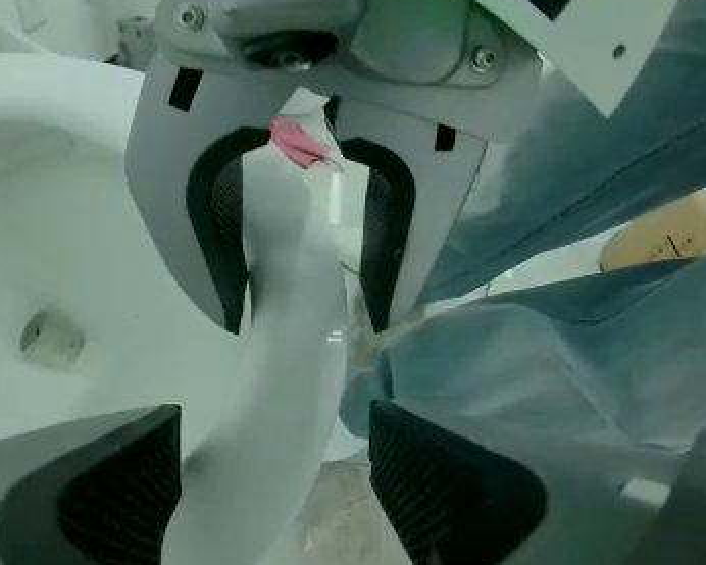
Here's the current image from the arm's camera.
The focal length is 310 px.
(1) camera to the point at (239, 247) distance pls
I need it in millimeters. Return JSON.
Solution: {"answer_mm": 128}
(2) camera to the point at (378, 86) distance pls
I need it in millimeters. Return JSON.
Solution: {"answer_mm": 88}
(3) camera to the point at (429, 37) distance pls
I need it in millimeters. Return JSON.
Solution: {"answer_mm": 75}
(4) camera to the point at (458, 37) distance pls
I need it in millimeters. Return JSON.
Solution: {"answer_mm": 76}
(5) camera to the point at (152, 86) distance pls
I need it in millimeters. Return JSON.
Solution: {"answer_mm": 79}
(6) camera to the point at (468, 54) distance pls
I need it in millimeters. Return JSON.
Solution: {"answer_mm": 81}
